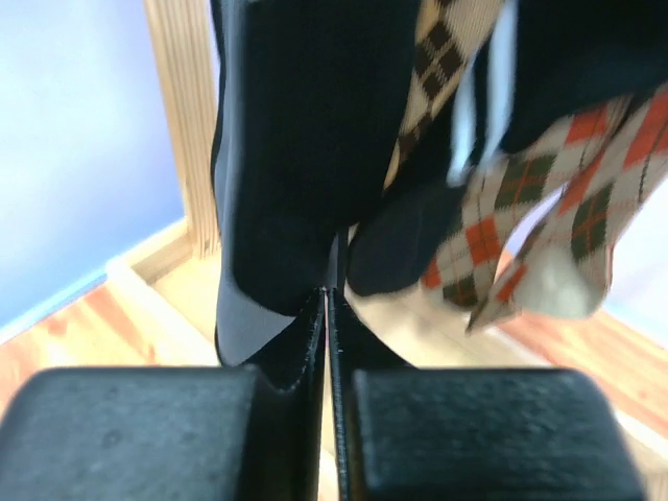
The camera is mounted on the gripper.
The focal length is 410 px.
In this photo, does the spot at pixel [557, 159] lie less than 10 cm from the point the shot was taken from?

no

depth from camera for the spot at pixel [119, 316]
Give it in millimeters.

448 mm

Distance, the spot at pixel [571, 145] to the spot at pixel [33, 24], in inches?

16.6 in

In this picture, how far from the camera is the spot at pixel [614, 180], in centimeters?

20.3 cm

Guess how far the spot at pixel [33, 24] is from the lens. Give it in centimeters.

33.5 cm

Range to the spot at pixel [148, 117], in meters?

0.469 m

